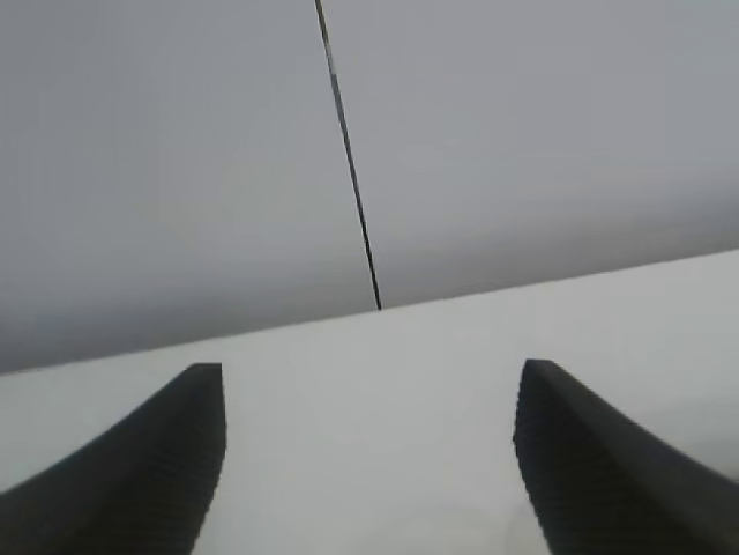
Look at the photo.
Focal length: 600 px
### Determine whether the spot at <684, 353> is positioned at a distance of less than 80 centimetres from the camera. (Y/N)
Y

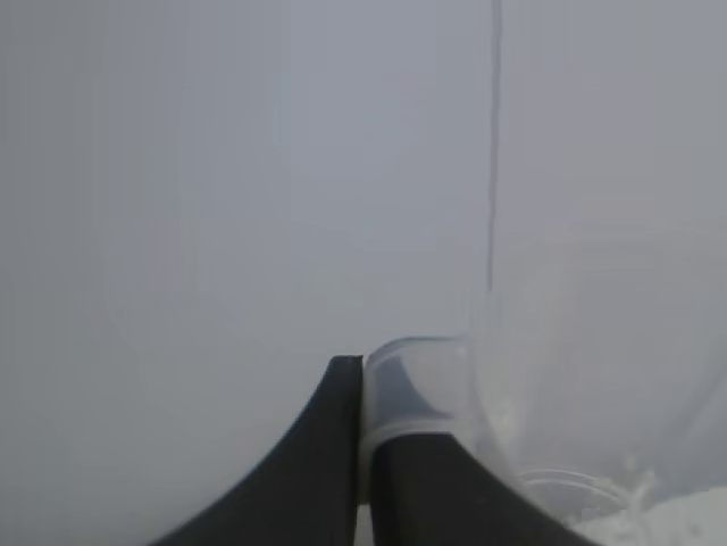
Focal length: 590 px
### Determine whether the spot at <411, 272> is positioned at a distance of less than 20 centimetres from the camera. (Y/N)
N

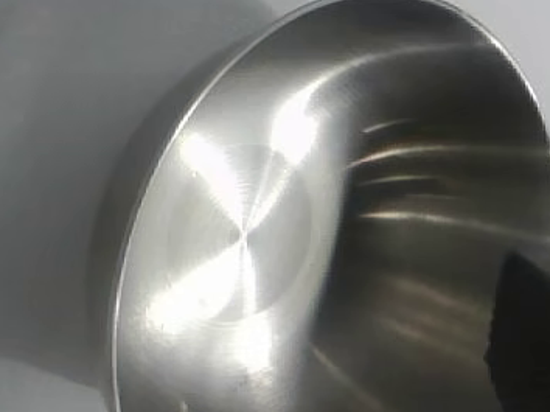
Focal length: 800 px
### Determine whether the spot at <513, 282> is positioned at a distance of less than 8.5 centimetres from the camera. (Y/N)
N

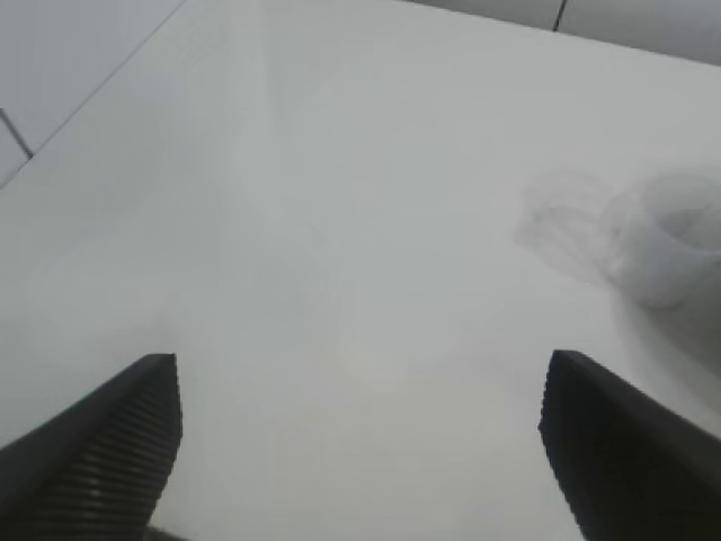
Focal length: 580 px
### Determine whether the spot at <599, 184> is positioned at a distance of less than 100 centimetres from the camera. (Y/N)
Y

